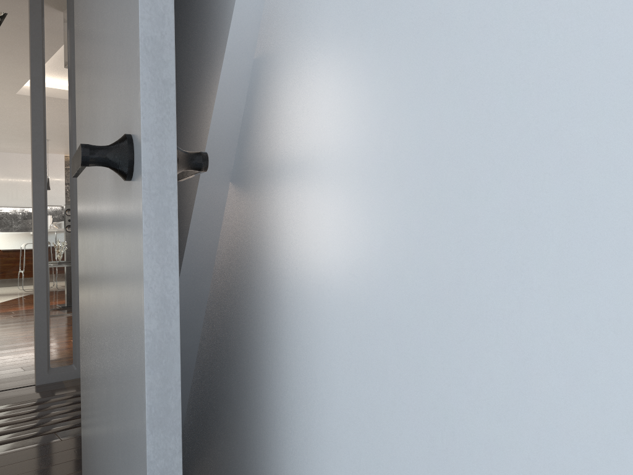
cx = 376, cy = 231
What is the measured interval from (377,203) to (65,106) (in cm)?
348

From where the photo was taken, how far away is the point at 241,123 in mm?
875

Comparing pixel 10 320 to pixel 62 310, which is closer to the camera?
pixel 62 310

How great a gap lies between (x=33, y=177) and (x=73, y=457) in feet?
5.96

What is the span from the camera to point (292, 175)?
0.71 metres

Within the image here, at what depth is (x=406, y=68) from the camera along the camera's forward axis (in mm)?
490

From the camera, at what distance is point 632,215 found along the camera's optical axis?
31cm

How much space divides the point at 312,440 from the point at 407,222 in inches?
13.2

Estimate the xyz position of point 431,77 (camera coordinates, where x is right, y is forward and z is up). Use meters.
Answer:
(0.05, 0.46, 0.13)

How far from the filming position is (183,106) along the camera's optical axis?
0.95 meters

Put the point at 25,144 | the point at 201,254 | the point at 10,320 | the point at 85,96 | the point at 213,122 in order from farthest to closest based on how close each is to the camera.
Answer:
1. the point at 25,144
2. the point at 10,320
3. the point at 85,96
4. the point at 201,254
5. the point at 213,122

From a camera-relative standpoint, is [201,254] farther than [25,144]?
No

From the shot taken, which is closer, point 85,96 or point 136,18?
point 136,18

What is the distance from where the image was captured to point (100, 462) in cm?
105

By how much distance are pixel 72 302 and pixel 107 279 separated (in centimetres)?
283

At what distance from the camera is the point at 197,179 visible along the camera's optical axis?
898 millimetres

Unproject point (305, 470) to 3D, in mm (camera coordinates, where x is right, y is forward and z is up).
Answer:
(-90, 686, -301)

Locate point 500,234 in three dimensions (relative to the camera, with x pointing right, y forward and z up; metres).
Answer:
(0.09, 0.39, 0.00)

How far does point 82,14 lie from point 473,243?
1.21 meters

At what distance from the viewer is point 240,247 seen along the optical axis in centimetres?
89

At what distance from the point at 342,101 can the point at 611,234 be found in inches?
13.9

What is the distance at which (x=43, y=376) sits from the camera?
3.23 metres

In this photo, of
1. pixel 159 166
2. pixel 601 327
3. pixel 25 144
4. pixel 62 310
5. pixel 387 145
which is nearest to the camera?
pixel 601 327
